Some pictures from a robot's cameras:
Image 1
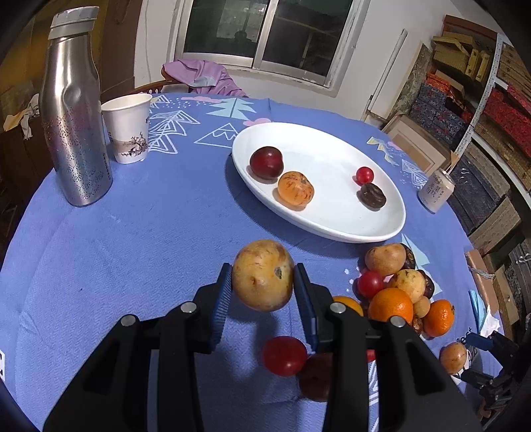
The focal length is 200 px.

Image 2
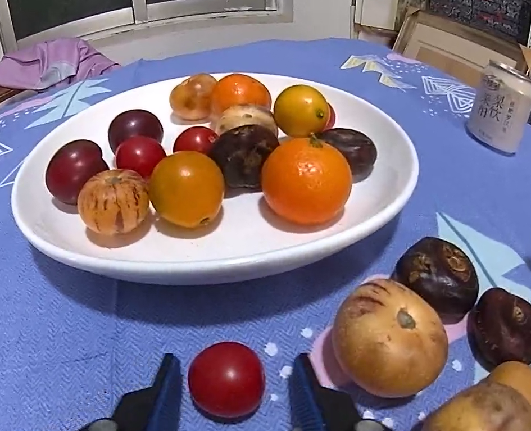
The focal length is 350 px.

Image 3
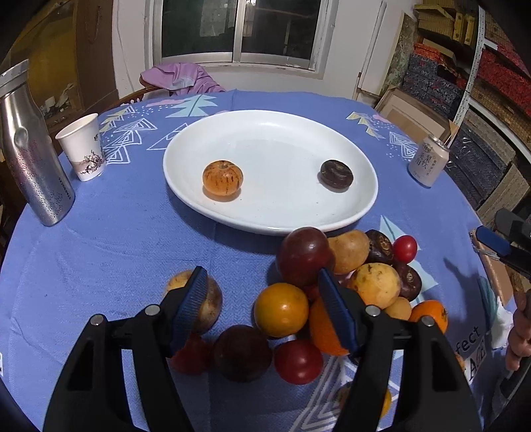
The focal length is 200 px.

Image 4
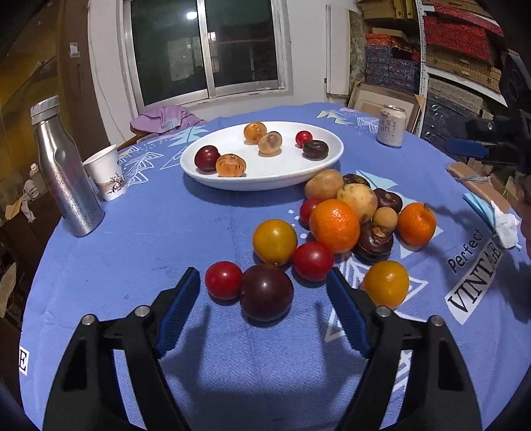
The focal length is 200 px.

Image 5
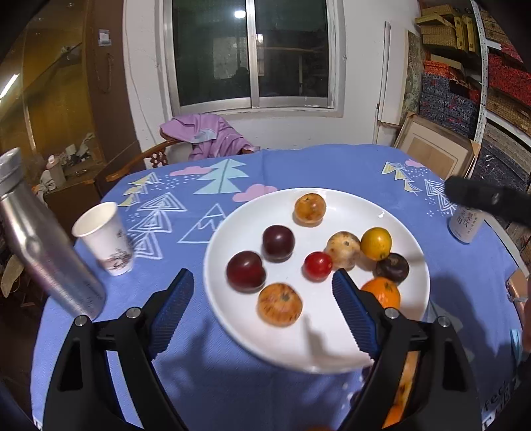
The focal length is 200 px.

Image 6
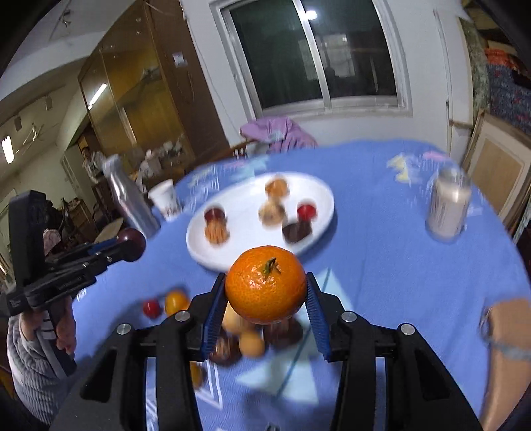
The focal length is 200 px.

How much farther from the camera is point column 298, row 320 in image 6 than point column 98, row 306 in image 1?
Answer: 9.5 cm
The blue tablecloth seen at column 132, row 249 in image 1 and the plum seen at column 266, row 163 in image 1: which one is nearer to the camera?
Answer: the blue tablecloth
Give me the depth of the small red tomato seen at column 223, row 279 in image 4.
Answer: roughly 13.9 cm
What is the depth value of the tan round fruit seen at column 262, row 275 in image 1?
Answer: roughly 10.5 cm
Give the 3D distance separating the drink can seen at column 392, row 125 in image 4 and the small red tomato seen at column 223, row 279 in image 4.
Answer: roughly 43.7 cm
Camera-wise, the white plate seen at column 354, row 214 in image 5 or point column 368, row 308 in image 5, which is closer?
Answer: point column 368, row 308 in image 5
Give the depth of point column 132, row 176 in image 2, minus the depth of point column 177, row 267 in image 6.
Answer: -16.7 cm
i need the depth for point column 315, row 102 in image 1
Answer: roughly 124.1 cm
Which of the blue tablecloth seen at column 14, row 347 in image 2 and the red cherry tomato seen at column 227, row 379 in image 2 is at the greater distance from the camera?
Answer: the blue tablecloth
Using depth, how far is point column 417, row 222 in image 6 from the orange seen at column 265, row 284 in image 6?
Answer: roughly 29.3 cm
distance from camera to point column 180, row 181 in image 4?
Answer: roughly 30.3 cm
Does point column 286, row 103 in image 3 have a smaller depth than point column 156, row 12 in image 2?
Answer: yes
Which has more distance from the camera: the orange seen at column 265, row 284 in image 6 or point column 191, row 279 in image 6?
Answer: point column 191, row 279 in image 6
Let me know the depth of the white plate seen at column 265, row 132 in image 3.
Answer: roughly 30.4 cm
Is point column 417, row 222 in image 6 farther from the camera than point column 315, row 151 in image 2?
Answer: yes
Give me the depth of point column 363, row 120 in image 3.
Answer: roughly 42.8 cm
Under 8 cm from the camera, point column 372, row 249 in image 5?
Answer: no
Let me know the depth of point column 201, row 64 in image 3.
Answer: roughly 101.3 cm
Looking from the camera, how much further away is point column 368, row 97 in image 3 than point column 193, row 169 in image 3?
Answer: roughly 98.9 cm
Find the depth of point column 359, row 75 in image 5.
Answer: roughly 99.6 cm
